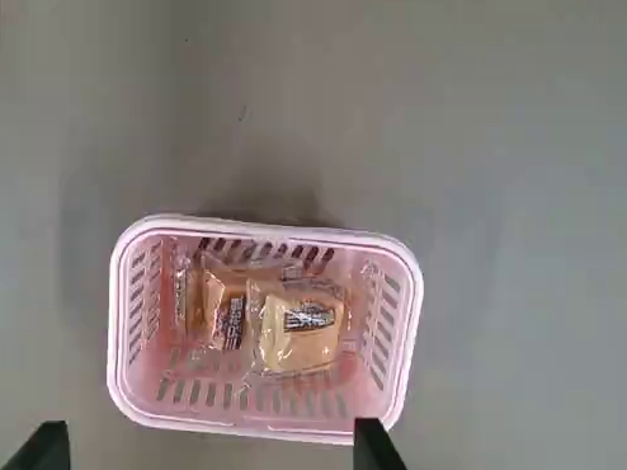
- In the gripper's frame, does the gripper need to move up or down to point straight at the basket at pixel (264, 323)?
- down
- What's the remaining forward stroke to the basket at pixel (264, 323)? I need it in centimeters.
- 31.9 centimetres
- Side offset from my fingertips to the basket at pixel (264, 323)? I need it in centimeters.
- right: 2.9 centimetres
